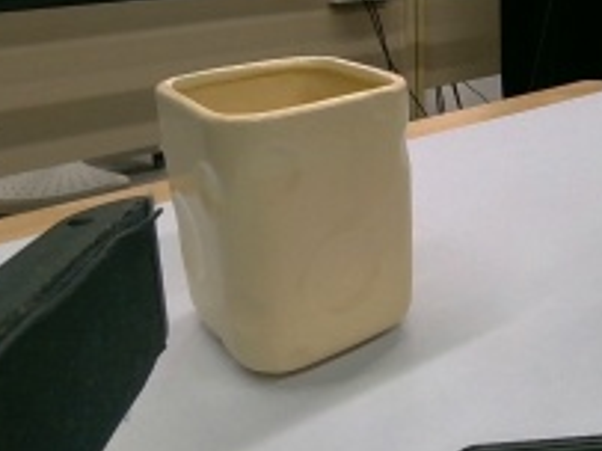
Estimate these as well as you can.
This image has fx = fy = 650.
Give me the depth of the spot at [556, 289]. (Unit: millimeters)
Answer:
~300 millimeters
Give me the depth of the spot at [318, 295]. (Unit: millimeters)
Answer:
~252 millimeters
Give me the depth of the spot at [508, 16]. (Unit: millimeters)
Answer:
~1507 millimeters
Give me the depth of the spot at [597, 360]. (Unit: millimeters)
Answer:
~251 millimeters
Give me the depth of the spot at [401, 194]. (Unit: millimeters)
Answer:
~254 millimeters
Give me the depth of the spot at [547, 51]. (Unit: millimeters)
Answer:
~1485 millimeters
